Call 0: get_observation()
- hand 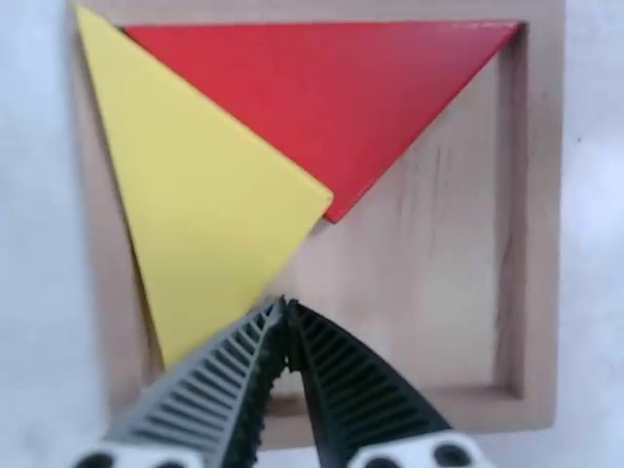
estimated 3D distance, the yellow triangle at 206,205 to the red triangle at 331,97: 4.2 cm
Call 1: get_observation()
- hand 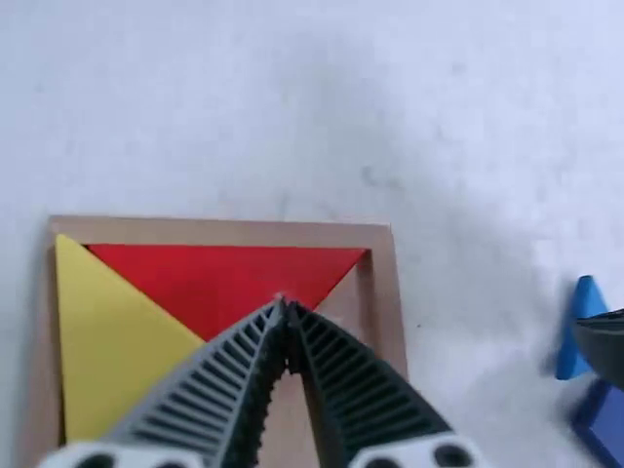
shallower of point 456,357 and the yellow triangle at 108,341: The yellow triangle at 108,341
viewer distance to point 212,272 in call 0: 11.5 cm
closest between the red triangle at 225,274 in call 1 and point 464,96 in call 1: The red triangle at 225,274 in call 1
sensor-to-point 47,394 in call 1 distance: 13.2 cm
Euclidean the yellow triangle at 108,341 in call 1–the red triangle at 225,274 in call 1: 4.1 cm
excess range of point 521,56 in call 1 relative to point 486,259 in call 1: 4.2 cm
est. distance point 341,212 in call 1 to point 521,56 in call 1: 13.7 cm
